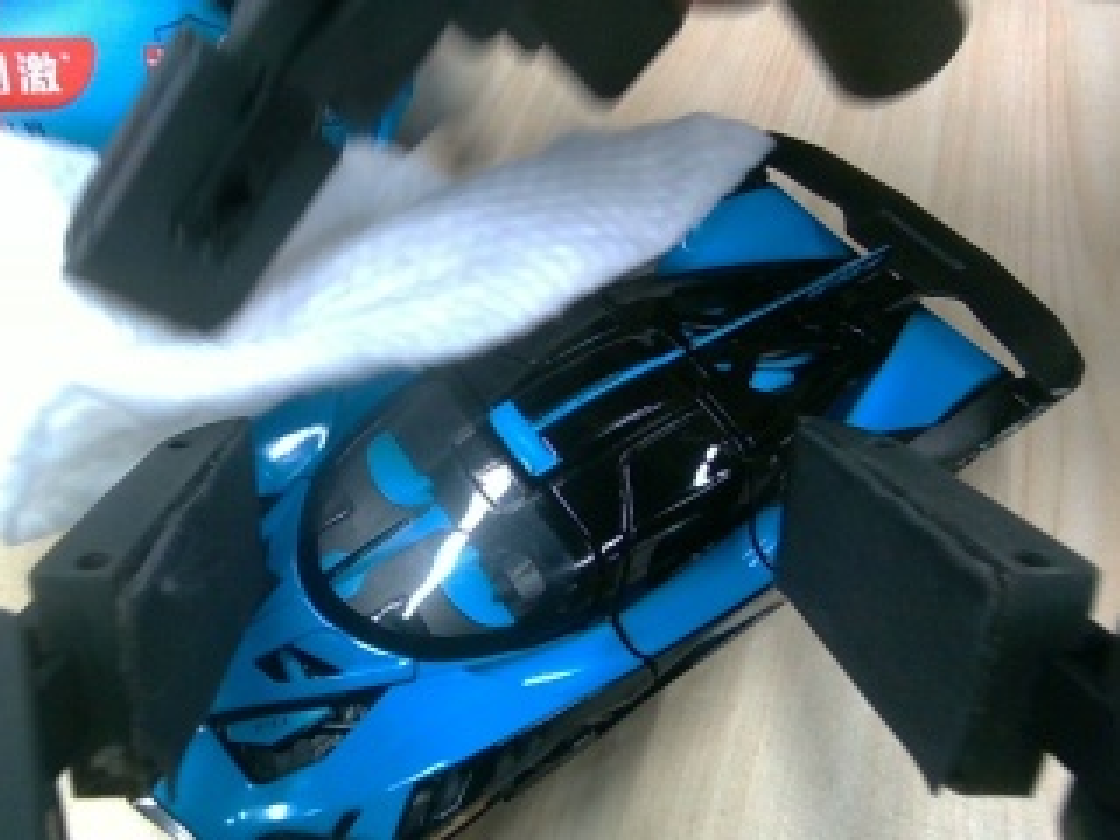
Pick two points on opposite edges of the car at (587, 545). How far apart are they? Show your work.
Actual size ≈ 4.9 cm
Opposite edges: (466, 363), (673, 674)
Size in pixels = √((673 - 466)² + (674 - 363)²) = 374 px
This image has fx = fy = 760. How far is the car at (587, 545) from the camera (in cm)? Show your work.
Depth = focal length × actual size / size in pixels = 760 × 4.9 / 374 = 10.0 cm
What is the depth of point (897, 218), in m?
0.13
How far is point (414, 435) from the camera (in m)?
0.10
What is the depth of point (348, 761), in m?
0.09
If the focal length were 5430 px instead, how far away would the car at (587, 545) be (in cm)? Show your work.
Depth = focal length × actual size / size in pixels = 5430 × 4.9 / 374 = 71.1 cm
